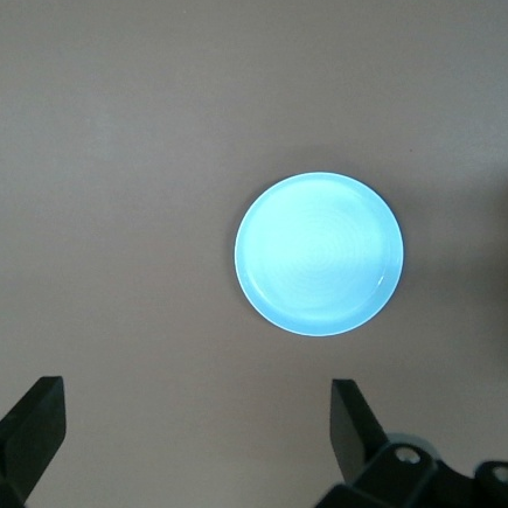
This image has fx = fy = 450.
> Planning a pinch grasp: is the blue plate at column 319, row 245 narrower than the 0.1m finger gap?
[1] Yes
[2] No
[2]
